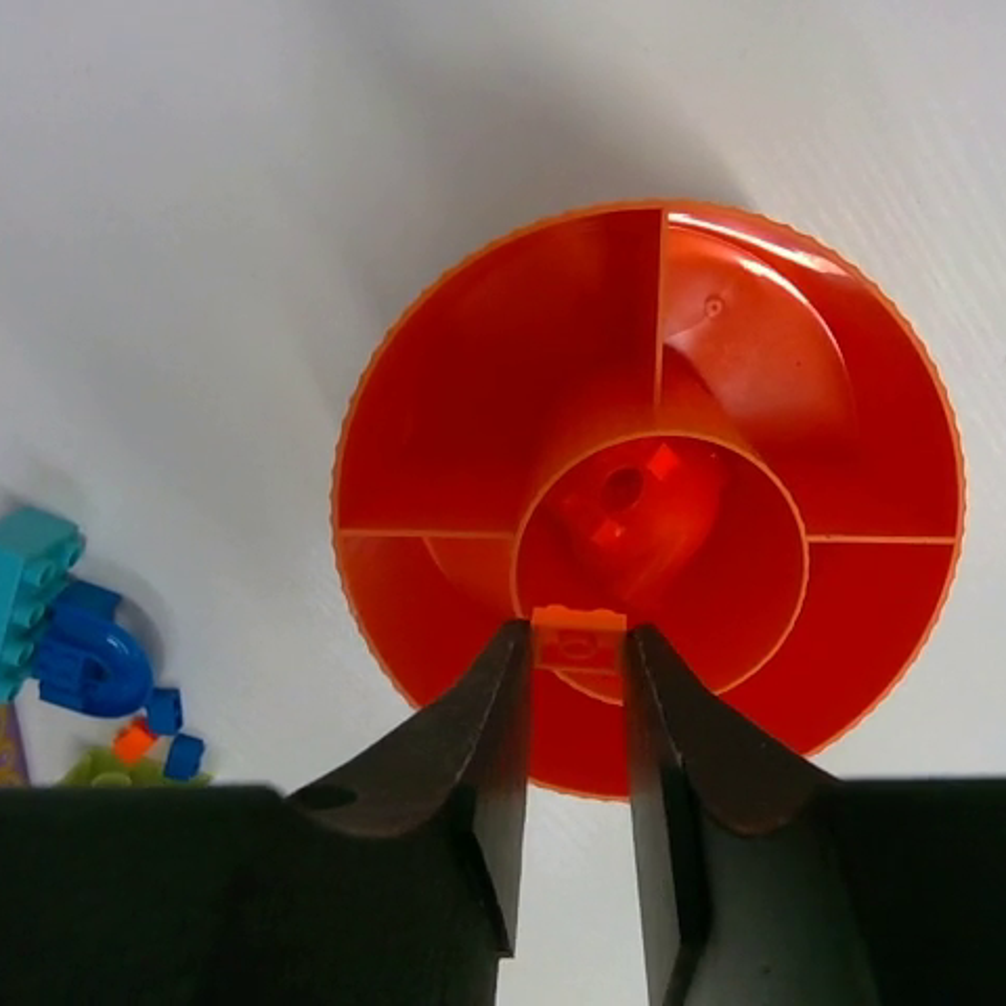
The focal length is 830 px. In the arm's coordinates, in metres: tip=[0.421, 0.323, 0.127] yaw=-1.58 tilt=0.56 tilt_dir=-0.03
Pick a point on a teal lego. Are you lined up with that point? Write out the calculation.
Teal lego: at (15, 564)
Going straight down, the gripper lands at: (576, 633)
Gap right in the picture ≈ -0.178 m
Gap up in the picture ≈ -0.028 m, after correcting for the viewing angle (in raw pixels, the point is above the landing spot)
Picture right, in the arm's axes = (cos(yaw), sin(yaw)) = (cos(-1.58), sin(-1.58)) = (-0.009, -1.000)
Picture up, in the arm's axes = (-sin(yaw), cos(yaw)) = (1.000, -0.009)
Move = gap right × picture right + gap up × picture up = -0.178 × (-0.009, -1.000) + (-0.028) × (1.000, -0.009) = (-0.026, 0.178) m
New position = tip + move = (0.421, 0.323) + (-0.026, 0.178) = (0.395, 0.501) m
Distance to move = √((-0.026)² + 0.178²) = 0.180 m
Lined up (within 0.02 m)? 0.180 ≥ 0.02, so no
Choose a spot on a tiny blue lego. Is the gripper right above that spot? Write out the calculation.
Tiny blue lego: at (187, 749)
Going straight down, the gripper lands at: (576, 633)
Gap right in the picture ≈ -0.148 m
Gap up in the picture ≈ -0.113 m
Picture right, in the arm's axes = (cos(yaw), sin(yaw)) = (cos(-1.58), sin(-1.58)) = (-0.009, -1.000)
Picture up, in the arm's axes = (-sin(yaw), cos(yaw)) = (1.000, -0.009)
Move = gap right × picture right + gap up × picture up = -0.148 × (-0.009, -1.000) + (-0.113) × (1.000, -0.009) = (-0.112, 0.149) m
New position = tip + move = (0.421, 0.323) + (-0.112, 0.149) = (0.309, 0.472) m
Distance to move = √((-0.112)² + 0.149²) = 0.186 m
Lined up (within 0.02 m)? 0.186 ≥ 0.02, so no
